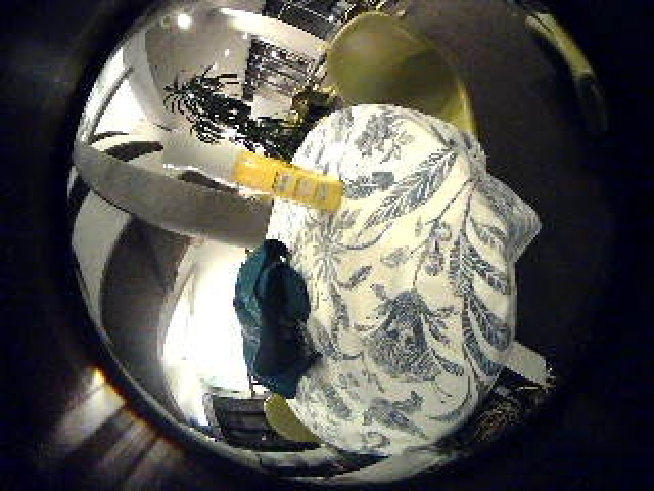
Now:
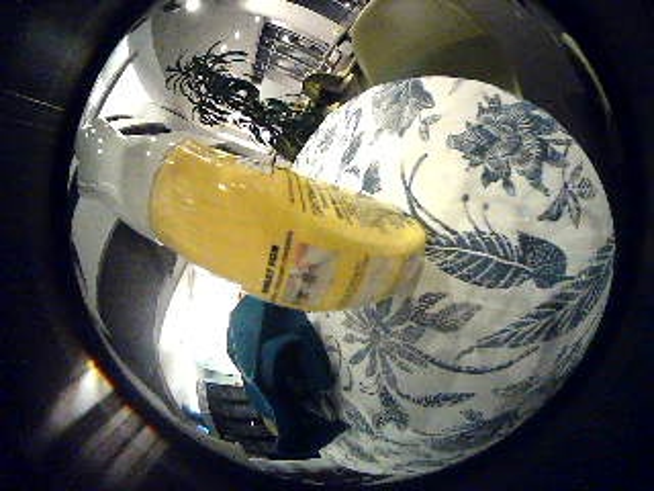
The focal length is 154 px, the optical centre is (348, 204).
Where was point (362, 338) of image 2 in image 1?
[321, 256]
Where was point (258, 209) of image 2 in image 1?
[273, 164]
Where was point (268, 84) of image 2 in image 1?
[260, 102]
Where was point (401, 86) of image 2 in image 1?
[343, 114]
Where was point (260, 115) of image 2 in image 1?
[254, 132]
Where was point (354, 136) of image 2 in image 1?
[321, 146]
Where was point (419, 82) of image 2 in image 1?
[351, 110]
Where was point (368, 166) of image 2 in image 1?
[325, 164]
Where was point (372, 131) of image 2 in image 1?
[329, 143]
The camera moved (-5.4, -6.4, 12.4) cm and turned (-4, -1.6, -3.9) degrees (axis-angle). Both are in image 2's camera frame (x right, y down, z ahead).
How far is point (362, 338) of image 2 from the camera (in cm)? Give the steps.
Same point in image 1: (321, 256)
Lens distortion: too large to triangulate
Depth ≈ 11.4 cm
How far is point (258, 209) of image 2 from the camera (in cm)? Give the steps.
Same point in image 1: (273, 164)
Lens distortion: too large to triangulate
Depth ≈ 3.8 cm
